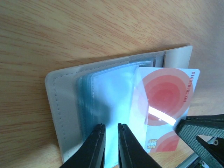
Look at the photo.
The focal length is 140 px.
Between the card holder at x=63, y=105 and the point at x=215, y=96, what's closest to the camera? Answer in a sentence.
The card holder at x=63, y=105 and the point at x=215, y=96 differ in depth, and the closer of them is the card holder at x=63, y=105.
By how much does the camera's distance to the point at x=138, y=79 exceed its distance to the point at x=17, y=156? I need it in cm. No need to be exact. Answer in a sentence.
With the point at x=17, y=156 set to zero depth, the point at x=138, y=79 sits at 3 cm.
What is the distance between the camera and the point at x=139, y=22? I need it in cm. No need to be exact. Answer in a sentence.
Judging by eye, the point at x=139, y=22 is 10 cm from the camera.
